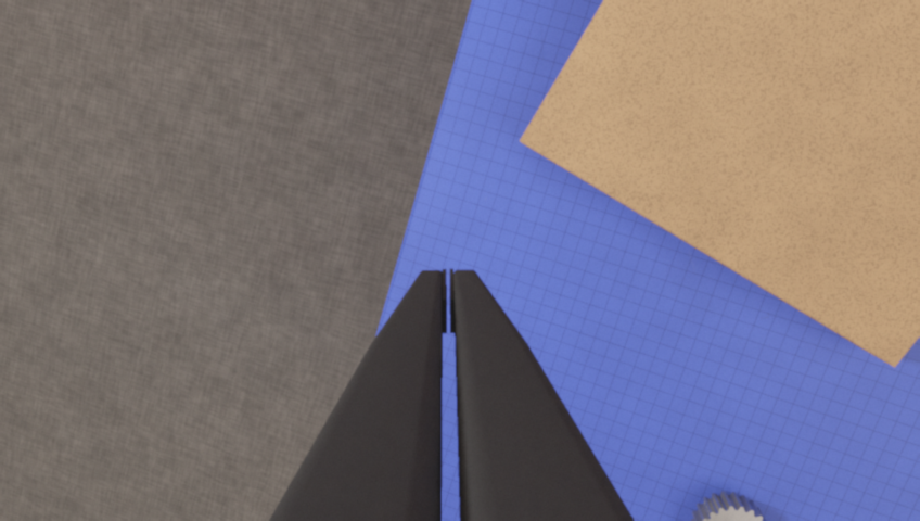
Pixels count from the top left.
Operator: Could you work out how far sideways the hand needs to shift to line up with the box located at (761, 144)? No need to be exact. Tell me briefly.
Robot: Close to 15 centimeters to the right.
Operator: Work out how much the end effector should move sideways and vertically to point at the surface at (825, 148). No need to be exact. Answer in a sentence.
Robot: It needs 18 centimeters to the right and 0 centimeters up.
Operator: Tell me how to nudge the arm so it's aiming right at the surface at (881, 56). No need to be exact. Answer in a sentence.
Robot: Jog 20 centimeters to the right and 5 centimeters up.
Operator: What's the approach distance from the fingertips to the surface at (650, 503)? No need to be exact. Tell me briefly.
Robot: 16 centimeters or so.
Operator: Measured only along the gripper's pointing direction, how far away from the fingertips is the box located at (761, 144)? No need to be exact. Tell me briefly.
Robot: Roughly 16 centimeters.
Operator: With 20 centimeters more along my pointing direction, would I still be short of the surface at (825, 148)?
Robot: No
